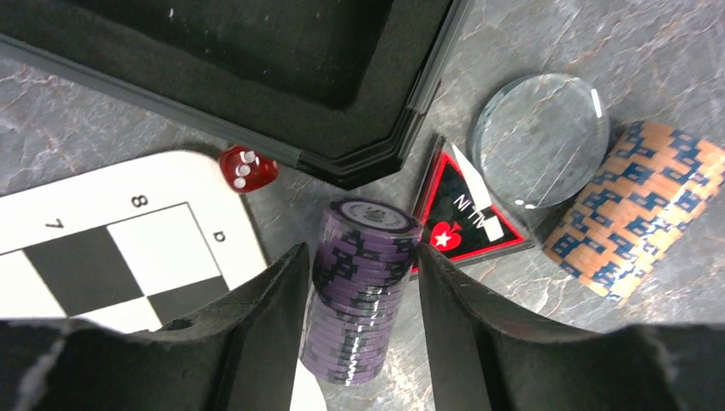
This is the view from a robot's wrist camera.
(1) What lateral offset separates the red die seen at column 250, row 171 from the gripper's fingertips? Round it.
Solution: 4cm to the left
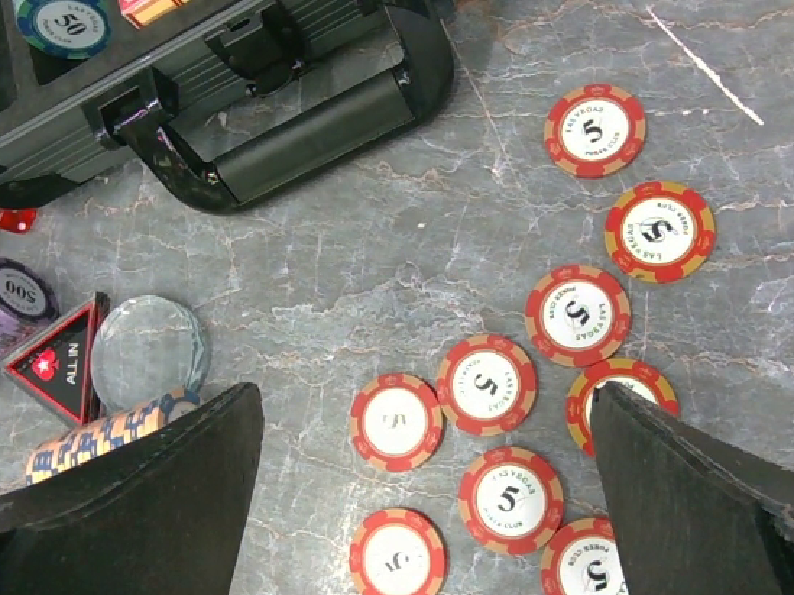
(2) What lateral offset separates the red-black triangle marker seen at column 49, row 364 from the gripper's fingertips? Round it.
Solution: 19cm to the left
